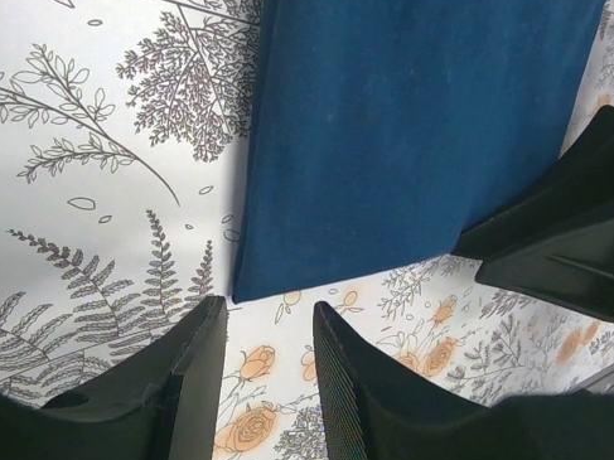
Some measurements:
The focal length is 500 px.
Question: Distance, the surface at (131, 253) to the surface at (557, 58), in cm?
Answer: 23.2 cm

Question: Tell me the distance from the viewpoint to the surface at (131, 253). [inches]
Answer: 6.6 in

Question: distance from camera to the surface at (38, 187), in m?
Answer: 0.142 m

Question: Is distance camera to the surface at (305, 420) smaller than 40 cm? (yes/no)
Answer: yes

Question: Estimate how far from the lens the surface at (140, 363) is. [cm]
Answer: 9.0 cm

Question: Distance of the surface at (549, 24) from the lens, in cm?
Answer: 24.9 cm

